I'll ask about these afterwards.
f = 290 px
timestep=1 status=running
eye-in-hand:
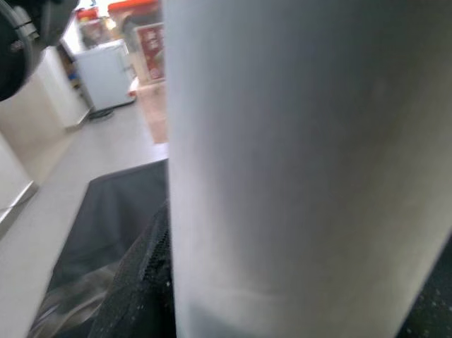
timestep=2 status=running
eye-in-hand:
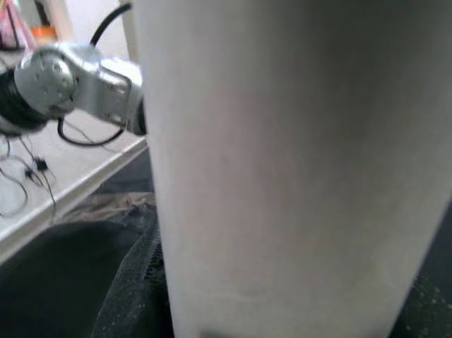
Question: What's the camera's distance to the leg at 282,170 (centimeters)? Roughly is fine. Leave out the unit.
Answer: 5

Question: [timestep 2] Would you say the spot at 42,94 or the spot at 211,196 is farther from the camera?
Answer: spot at 42,94

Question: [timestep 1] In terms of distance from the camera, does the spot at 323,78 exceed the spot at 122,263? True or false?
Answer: false

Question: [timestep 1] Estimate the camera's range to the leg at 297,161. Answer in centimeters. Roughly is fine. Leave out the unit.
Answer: 5

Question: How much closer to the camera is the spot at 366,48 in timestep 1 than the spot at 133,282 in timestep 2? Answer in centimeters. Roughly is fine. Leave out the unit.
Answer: 2

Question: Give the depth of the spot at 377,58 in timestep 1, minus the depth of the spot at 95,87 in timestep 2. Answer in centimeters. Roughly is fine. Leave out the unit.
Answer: -21

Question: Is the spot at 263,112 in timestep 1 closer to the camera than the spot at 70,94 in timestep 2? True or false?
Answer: true

